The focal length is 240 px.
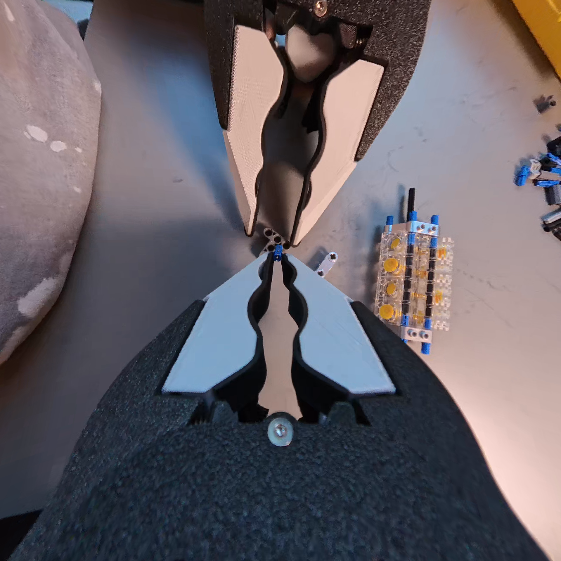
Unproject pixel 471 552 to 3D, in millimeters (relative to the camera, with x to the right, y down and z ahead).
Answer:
(30, 43, 37)

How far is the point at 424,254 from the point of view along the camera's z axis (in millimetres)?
164

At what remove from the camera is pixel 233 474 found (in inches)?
1.79

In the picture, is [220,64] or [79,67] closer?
[220,64]

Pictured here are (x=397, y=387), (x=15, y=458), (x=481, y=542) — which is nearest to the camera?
(x=481, y=542)

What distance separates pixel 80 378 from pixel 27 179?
12.7 centimetres

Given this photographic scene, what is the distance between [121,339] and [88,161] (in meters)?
0.126

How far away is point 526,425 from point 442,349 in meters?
0.085

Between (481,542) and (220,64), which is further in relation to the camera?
(220,64)

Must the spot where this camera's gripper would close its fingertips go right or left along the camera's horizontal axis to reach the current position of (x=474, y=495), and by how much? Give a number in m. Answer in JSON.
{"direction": "right", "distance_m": 0.038}

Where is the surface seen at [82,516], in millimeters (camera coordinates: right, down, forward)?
(-34, 41, 41)

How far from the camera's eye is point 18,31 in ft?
0.456

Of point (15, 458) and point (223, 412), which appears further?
point (15, 458)

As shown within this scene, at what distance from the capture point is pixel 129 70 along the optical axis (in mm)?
184

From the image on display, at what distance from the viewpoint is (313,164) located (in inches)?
5.25

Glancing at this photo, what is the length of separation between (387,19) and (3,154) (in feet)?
0.662

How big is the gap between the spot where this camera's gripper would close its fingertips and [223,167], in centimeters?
9.0

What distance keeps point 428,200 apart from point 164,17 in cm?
26.0

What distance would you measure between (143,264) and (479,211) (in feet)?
0.880

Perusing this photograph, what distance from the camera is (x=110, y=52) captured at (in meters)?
0.184

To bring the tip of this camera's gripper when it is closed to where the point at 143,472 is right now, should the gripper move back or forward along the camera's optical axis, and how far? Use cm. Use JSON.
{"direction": "back", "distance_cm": 10.7}

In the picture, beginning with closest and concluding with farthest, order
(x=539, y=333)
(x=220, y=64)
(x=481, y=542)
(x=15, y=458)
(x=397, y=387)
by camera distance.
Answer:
1. (x=481, y=542)
2. (x=397, y=387)
3. (x=220, y=64)
4. (x=15, y=458)
5. (x=539, y=333)

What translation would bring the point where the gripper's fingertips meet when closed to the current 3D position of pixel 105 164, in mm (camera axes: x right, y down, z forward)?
(-130, -72, 22)

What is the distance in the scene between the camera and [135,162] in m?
0.177

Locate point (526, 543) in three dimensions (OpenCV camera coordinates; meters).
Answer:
(0.043, 0.046, 0.041)

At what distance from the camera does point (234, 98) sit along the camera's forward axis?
0.386 feet

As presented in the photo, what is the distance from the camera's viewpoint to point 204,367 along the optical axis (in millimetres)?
70
